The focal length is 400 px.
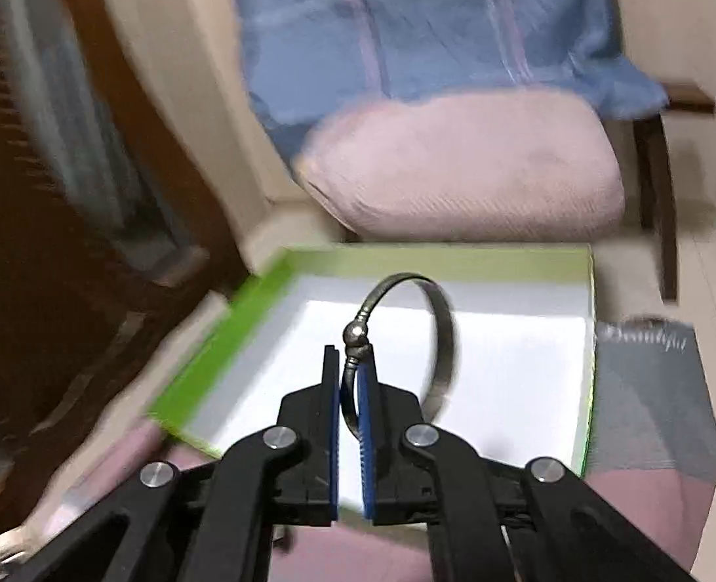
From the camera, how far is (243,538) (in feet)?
0.180

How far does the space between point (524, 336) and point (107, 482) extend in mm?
354

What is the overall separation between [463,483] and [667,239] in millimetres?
906

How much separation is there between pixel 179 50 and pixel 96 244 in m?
1.138

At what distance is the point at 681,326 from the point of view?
265 mm

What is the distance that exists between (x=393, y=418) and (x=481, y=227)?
279 millimetres

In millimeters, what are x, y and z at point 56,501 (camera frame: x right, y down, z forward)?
(-242, 180, 226)

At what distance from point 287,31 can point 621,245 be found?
3.417 feet

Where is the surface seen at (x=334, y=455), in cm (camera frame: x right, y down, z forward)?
(-0.5, 3.6, 8.3)

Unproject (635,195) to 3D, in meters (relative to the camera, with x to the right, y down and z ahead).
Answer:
(0.757, -0.239, 0.885)

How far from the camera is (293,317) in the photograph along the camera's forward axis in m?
0.399

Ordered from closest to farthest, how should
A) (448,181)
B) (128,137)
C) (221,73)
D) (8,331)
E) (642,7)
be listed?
(8,331)
(128,137)
(448,181)
(642,7)
(221,73)

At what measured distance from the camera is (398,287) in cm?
36.4

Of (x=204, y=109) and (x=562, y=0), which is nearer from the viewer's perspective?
(x=562, y=0)

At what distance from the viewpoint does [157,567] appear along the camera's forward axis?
2.01 inches

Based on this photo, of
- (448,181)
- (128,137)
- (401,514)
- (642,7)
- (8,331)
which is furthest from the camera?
(642,7)

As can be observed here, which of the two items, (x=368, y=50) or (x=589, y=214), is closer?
(x=589, y=214)

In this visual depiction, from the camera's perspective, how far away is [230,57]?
1.100 metres

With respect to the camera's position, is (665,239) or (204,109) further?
(204,109)

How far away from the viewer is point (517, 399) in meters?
0.264

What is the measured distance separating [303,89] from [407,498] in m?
0.987

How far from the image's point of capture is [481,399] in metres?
0.276

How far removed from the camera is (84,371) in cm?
26.8
